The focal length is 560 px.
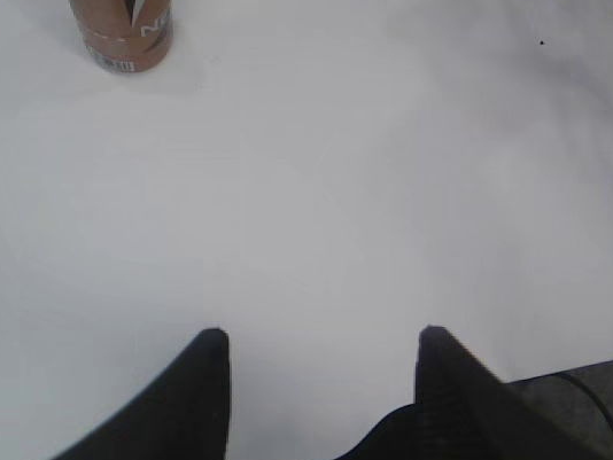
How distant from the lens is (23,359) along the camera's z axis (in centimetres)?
33.9

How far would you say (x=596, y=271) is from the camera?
44.3 centimetres

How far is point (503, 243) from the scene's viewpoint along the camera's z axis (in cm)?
42.7

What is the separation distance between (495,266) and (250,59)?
235 millimetres

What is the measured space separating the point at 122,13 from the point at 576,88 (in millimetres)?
357

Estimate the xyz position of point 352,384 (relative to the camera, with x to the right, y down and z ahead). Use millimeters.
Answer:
(31, 105, 384)

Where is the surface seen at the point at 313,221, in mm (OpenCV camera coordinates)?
(5, -6, 394)

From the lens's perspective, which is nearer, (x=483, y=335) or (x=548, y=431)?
(x=548, y=431)

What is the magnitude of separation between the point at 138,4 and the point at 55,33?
10.3 centimetres

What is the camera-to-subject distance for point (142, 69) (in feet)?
1.230

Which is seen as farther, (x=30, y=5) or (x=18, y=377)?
(x=30, y=5)

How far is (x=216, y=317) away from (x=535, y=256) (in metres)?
0.244

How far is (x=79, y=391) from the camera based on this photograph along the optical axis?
343 millimetres

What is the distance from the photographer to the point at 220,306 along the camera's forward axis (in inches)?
14.59

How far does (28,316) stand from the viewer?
0.343 m

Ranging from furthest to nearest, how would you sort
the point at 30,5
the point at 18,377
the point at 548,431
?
the point at 30,5 > the point at 18,377 > the point at 548,431

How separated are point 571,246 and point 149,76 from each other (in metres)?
0.338

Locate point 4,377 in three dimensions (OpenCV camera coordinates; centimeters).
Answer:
(-17.5, 8.6, 33.5)

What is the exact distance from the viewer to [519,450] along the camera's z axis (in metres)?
0.075

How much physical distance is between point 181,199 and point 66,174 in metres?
0.072

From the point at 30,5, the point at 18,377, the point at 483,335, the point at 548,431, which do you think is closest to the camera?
the point at 548,431

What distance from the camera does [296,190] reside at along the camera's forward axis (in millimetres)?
394
